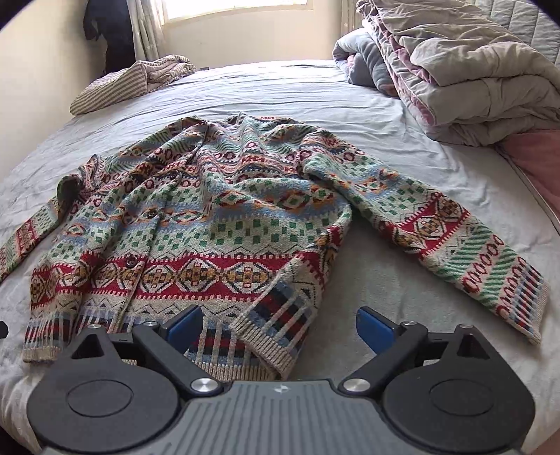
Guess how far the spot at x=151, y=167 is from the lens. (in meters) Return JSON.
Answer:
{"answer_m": 0.346}
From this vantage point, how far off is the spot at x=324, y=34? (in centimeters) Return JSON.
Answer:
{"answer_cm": 172.6}
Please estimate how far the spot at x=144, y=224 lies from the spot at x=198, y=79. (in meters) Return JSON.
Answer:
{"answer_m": 1.052}
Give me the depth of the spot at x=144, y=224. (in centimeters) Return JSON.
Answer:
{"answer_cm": 27.2}
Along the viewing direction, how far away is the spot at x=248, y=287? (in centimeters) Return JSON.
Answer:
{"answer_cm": 21.4}
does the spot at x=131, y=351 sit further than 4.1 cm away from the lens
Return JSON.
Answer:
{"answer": true}
